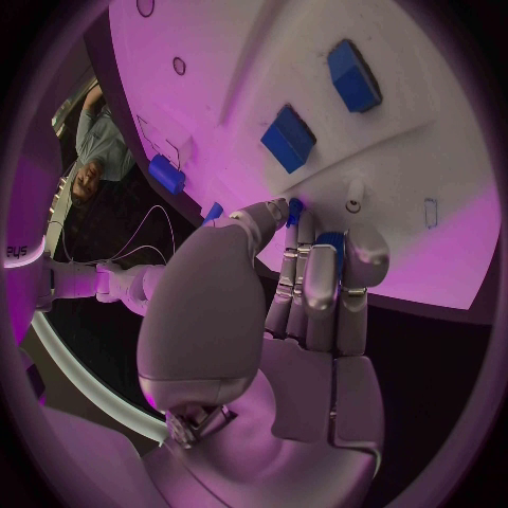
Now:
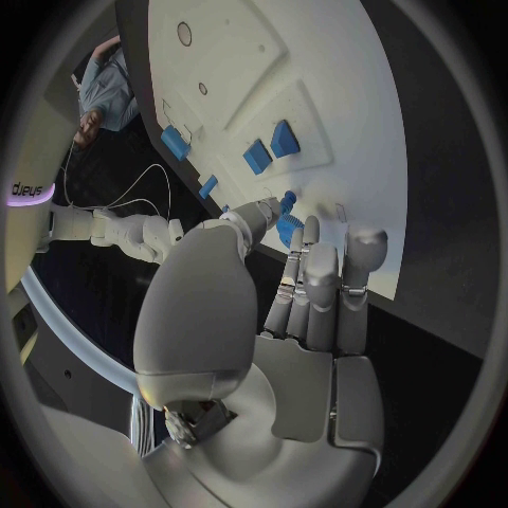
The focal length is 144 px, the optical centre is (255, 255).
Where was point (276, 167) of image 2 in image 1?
[325, 154]
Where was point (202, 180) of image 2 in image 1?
[204, 212]
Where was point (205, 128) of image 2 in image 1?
[195, 137]
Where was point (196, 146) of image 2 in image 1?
[190, 171]
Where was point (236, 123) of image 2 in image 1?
[238, 101]
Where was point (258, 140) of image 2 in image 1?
[286, 107]
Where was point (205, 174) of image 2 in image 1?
[207, 204]
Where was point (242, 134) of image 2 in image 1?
[253, 112]
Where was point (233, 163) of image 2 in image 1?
[241, 176]
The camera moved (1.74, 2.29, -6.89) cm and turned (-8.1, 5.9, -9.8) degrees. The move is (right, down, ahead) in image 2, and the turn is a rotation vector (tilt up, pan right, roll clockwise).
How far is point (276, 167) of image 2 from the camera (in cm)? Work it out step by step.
Same point in image 1: (325, 154)
Lens distortion: too large to triangulate
Depth by eye: about 13.3 cm
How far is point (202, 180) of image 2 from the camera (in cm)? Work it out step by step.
Same point in image 1: (204, 212)
Lens distortion: too large to triangulate
Depth by eye: about 31.9 cm
